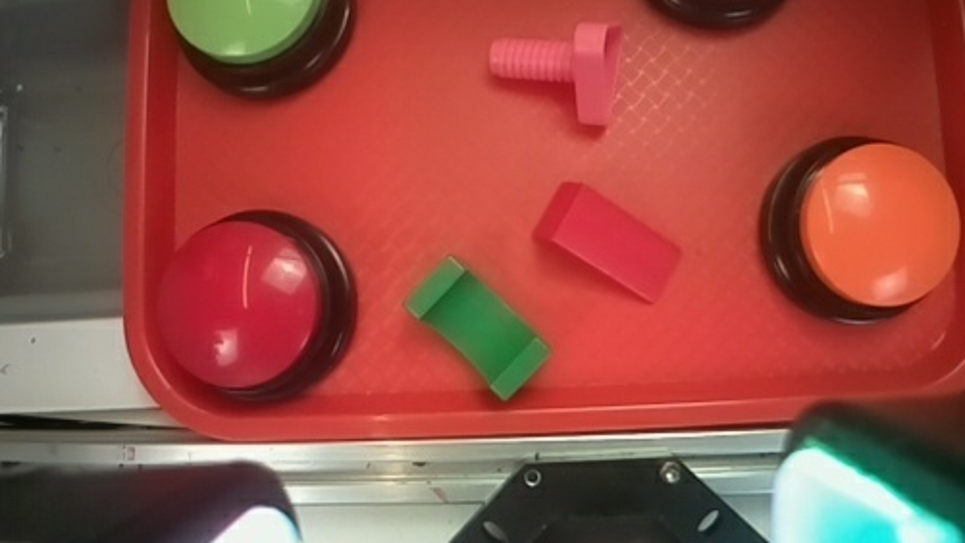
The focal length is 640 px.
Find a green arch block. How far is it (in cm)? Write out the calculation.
Location: (476, 328)
Endpoints: (429, 278), (530, 377)
Apparent size = sqrt((530 - 429)^2 + (377 - 278)^2) = 141 px
Actual size: about 6.2 cm
Distance = focal length * actual size / apparent size = 640 * 6.2 / 141 = 28.1 cm
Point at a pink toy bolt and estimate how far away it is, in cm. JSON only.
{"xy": [561, 68], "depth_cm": 28.6}
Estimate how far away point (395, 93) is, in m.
0.30
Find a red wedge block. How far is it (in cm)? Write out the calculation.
Location: (609, 241)
Endpoints: (553, 206), (670, 278)
Apparent size = sqrt((670 - 553)^2 + (278 - 206)^2) = 137 px
Actual size: about 6.3 cm
Distance = focal length * actual size / apparent size = 640 * 6.3 / 137 = 29.4 cm
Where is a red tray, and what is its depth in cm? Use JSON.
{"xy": [174, 382], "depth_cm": 28.6}
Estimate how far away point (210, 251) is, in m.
0.27
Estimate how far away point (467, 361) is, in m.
0.29
